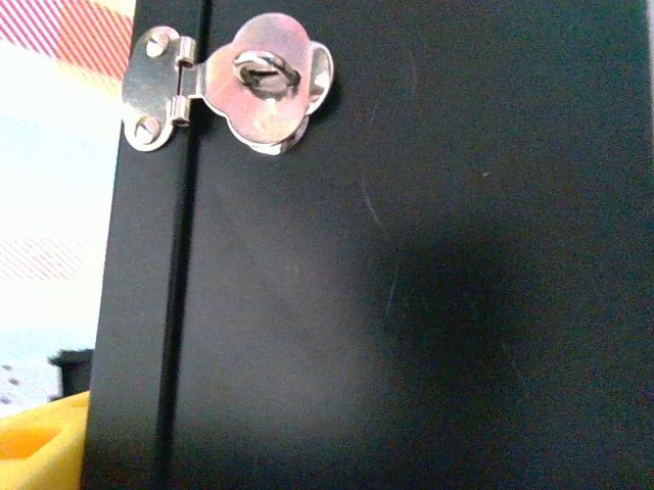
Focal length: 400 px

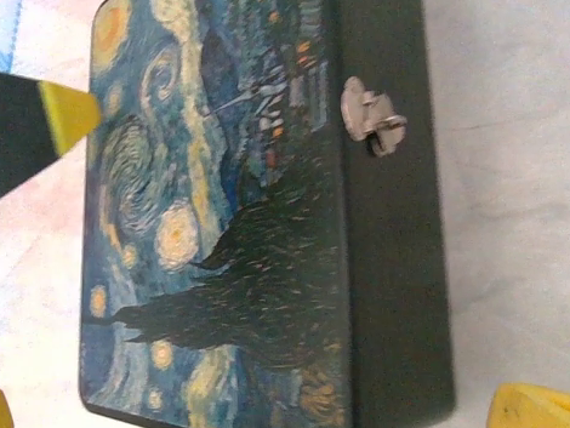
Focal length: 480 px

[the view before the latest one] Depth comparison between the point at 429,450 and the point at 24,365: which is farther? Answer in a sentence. Of the point at 429,450 and the point at 24,365, the one with the larger depth is the point at 24,365.
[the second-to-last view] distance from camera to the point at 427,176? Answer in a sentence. The photo places the point at 427,176 at a depth of 63 mm.
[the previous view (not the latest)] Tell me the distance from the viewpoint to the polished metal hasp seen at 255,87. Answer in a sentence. The polished metal hasp seen at 255,87 sits 67 mm from the camera.
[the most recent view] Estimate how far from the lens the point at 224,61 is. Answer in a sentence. The distance from the camera to the point at 224,61 is 206 mm.
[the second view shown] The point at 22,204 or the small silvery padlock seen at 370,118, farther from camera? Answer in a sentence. As for the point at 22,204 and the small silvery padlock seen at 370,118, the farther away is the point at 22,204.
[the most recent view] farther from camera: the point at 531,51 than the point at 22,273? nope
